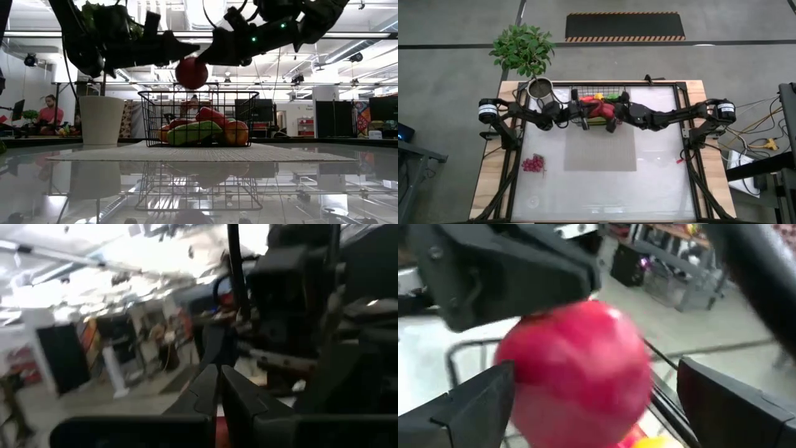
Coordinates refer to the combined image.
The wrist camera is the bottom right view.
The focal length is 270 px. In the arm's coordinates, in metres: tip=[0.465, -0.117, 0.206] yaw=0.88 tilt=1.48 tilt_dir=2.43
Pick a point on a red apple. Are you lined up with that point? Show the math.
Red apple: at (575, 374)
Where the gripper would land if lowered vertically: (603, 374)
Error right in the picture ≈ -0.012 m
Error up in the picture ≈ -0.006 m
Picture right, in the arm's axes = (cos(yaw), sin(yaw)) = (cos(0.88), sin(0.88)) = (0.637, 0.771)
Picture up, in the arm's axes = (-sin(yaw), cos(yaw)) = (-0.771, 0.637)
Move = error right × picture right + error up × picture up = -0.012 × (0.637, 0.771) + (-0.006) × (-0.771, 0.637) = (-0.003, -0.013) m
Goal = tip + move = (0.465, -0.117) + (-0.003, -0.013) = (0.462, -0.130) m
Length of the move = √((-0.003)² + (-0.013)²) = 0.013 m
Lined up (within 0.02 m)? 0.013 < 0.02, so yes
